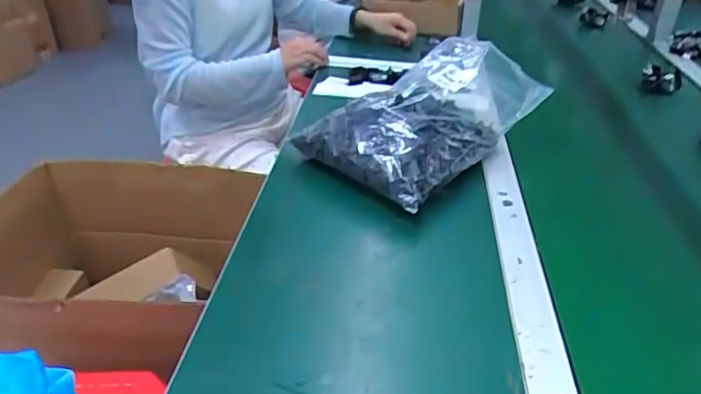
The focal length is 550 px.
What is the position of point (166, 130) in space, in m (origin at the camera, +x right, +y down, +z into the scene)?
(-0.437, -0.158, 1.299)

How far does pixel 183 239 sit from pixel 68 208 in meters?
0.27

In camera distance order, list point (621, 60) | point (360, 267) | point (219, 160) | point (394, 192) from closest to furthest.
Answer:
point (360, 267)
point (394, 192)
point (219, 160)
point (621, 60)

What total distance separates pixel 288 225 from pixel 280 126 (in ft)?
2.17

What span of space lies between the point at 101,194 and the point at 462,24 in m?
0.88

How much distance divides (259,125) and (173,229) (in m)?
0.31

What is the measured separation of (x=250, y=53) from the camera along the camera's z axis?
114.4 centimetres

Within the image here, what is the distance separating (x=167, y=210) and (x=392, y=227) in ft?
2.40

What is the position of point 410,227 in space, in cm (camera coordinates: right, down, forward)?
(7.2, 3.6, 65.1)

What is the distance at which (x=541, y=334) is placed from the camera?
510mm

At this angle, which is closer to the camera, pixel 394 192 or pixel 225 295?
pixel 225 295

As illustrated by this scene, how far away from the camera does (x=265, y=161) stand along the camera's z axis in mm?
1087

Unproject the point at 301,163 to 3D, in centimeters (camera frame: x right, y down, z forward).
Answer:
(-6.9, -4.8, 76.7)

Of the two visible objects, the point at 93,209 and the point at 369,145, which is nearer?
the point at 369,145

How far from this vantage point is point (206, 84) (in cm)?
114.8

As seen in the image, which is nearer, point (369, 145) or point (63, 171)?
point (369, 145)

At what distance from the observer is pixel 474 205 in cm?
67.7

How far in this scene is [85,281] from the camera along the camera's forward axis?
4.211ft

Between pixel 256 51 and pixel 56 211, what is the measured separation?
59.5 centimetres

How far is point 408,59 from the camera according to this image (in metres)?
1.23

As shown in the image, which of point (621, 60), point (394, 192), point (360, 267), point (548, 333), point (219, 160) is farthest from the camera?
point (621, 60)

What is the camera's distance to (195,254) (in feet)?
4.13

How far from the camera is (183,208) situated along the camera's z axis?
1.21 m
